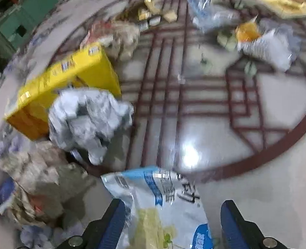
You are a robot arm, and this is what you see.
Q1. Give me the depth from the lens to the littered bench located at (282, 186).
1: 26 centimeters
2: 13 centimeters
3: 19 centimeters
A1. 2: 13 centimeters

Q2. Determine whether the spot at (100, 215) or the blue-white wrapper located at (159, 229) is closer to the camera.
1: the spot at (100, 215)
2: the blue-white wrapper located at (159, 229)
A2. 2: the blue-white wrapper located at (159, 229)

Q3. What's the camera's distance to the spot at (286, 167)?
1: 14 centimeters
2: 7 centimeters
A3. 1: 14 centimeters

